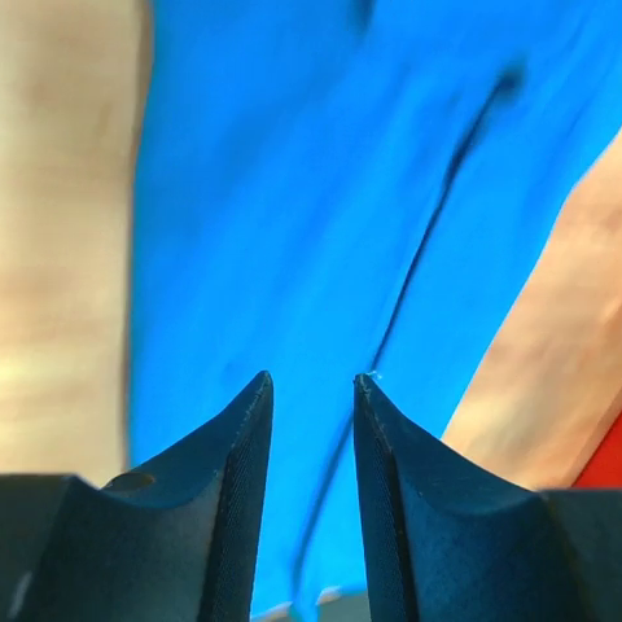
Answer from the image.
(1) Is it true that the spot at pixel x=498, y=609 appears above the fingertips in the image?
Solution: no
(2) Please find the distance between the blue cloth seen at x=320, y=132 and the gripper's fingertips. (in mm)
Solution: 103 mm
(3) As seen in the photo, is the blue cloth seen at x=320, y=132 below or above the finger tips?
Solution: above
